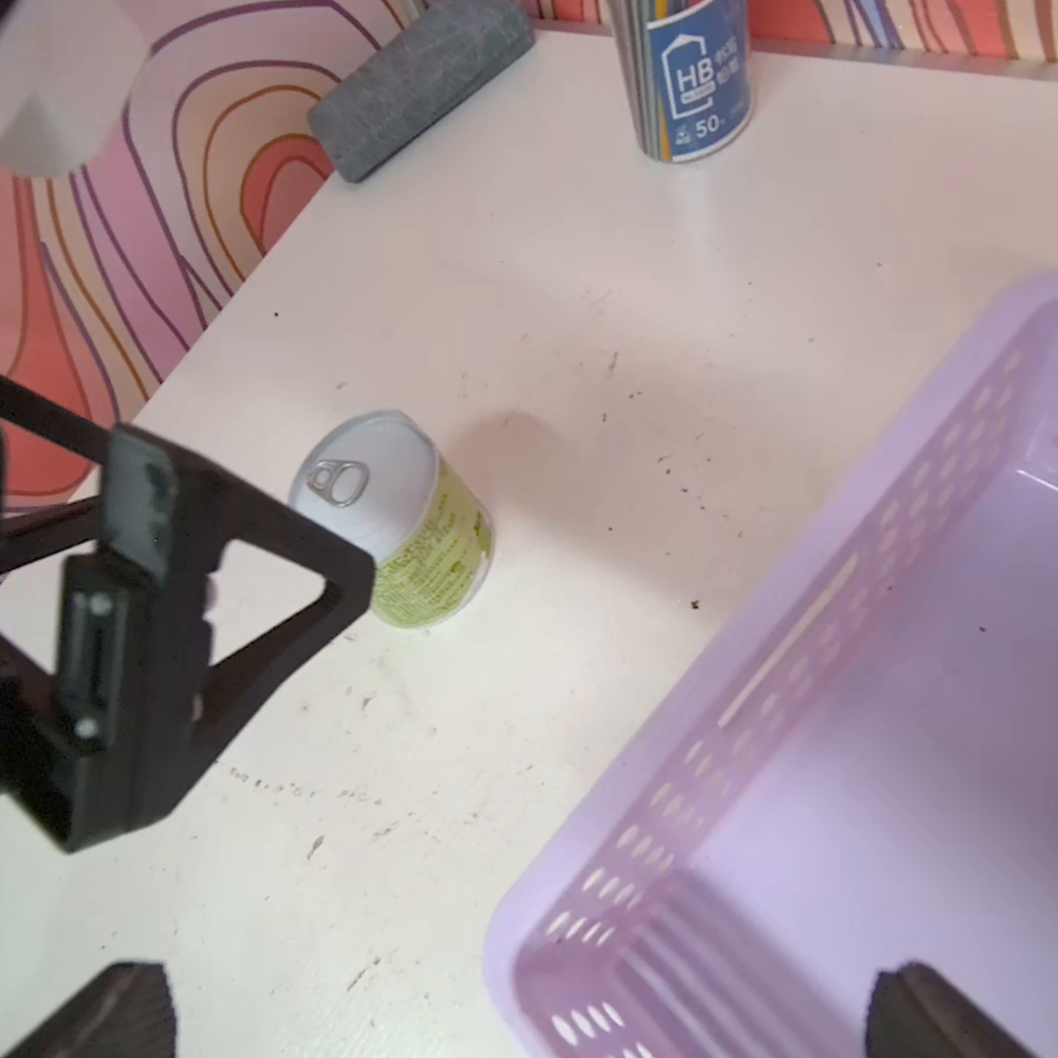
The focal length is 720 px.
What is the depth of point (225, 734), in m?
0.154
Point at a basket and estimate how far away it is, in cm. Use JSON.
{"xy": [870, 801], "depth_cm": 25.3}
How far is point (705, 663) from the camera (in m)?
0.208
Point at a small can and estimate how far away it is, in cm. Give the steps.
Pixel: (376, 483)
Edges: (330, 434), (465, 604)
Size in the image = sqrt((465 - 330)**2 + (604 - 434)**2) = 217 px
Actual size ~ 9.6 cm
Depth = focal length * actual size / size in the image = 720 * 9.6 / 217 = 31.9 cm
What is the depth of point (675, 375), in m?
0.357
